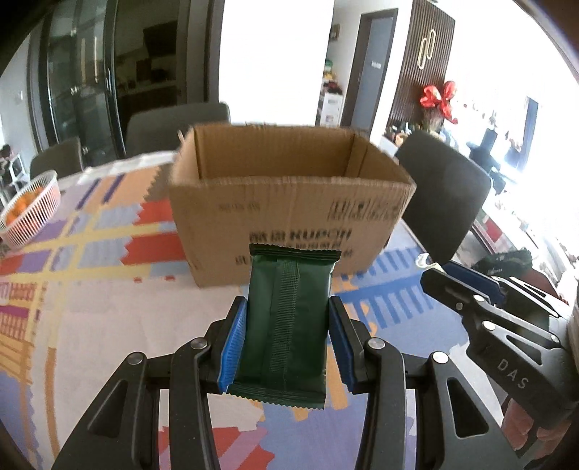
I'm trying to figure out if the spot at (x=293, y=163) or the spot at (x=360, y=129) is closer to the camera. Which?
The spot at (x=293, y=163).
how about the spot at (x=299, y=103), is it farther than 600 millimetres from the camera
Yes.
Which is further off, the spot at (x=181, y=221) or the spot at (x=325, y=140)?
The spot at (x=325, y=140).
